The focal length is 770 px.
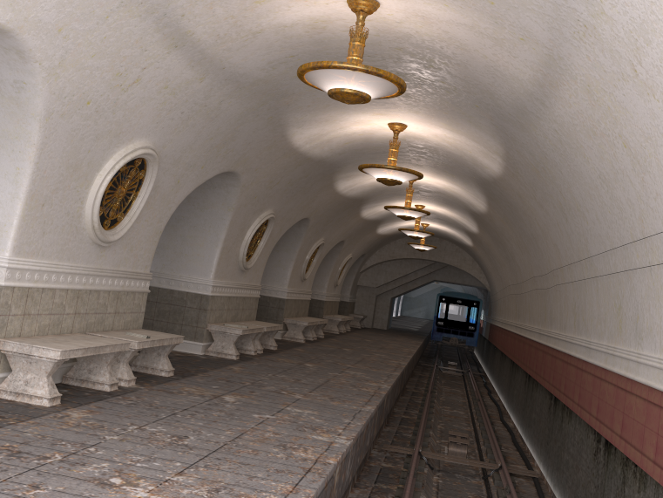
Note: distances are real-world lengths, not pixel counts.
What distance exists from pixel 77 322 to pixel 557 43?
219 inches

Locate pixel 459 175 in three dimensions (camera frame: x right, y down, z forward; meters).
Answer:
(2.43, -1.39, 14.62)

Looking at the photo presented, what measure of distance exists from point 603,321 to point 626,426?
1.74 meters

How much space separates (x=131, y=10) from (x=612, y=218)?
4794mm

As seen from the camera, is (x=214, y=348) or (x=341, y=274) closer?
(x=214, y=348)

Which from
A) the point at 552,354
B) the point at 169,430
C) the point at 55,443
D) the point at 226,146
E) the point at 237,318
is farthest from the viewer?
the point at 237,318

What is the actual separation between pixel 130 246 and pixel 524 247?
330 inches

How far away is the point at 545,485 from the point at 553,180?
16.2 ft

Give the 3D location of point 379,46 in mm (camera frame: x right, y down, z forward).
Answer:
(515, -2172, 8226)

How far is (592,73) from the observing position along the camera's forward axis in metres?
5.77

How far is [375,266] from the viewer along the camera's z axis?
31894 mm

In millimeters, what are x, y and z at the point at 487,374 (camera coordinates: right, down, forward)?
(6034, 4845, 30051)

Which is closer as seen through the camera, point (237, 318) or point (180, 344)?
point (180, 344)

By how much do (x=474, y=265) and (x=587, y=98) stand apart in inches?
964

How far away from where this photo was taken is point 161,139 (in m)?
8.65

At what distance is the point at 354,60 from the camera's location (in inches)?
273

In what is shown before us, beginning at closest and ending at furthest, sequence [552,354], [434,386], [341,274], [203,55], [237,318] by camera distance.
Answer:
[203,55] → [552,354] → [237,318] → [434,386] → [341,274]

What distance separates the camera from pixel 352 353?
1759 centimetres

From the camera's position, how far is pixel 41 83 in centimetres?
621

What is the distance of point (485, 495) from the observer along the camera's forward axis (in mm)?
10793

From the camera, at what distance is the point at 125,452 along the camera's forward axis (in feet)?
18.4

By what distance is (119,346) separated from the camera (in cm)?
798

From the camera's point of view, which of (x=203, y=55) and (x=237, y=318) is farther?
(x=237, y=318)
